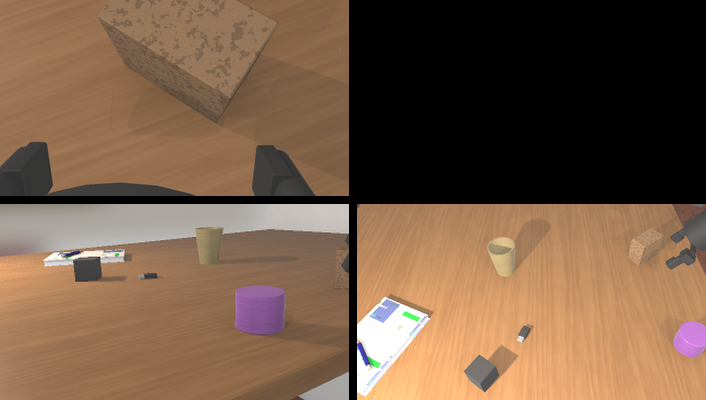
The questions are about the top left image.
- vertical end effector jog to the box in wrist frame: Up: 5.1 cm.
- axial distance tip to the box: 1.0 cm.
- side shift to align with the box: Right: 1.6 cm.
